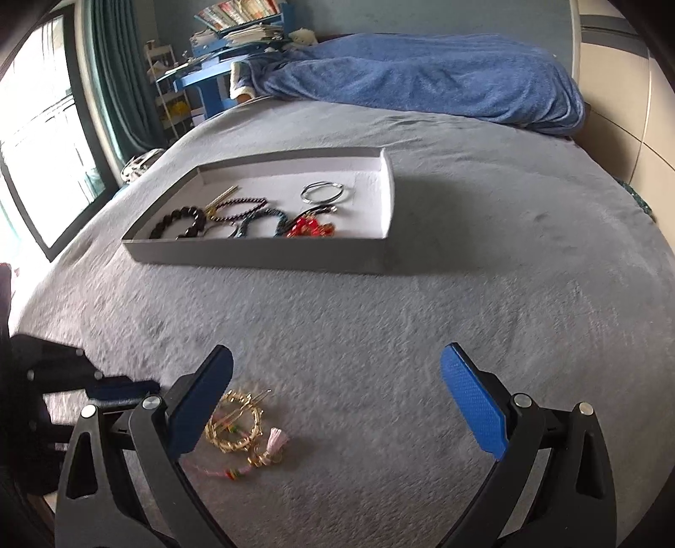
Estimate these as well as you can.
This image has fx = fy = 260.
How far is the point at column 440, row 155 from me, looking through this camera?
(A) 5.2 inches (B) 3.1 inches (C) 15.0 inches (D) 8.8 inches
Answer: C
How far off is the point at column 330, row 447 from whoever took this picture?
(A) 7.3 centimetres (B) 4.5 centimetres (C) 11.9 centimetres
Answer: C
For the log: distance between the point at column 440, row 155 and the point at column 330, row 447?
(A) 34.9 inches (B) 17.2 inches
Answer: B
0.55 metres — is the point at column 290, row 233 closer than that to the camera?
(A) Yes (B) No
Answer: A
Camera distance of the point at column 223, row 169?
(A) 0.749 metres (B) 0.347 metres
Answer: B
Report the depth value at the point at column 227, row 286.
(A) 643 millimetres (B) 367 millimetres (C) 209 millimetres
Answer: C
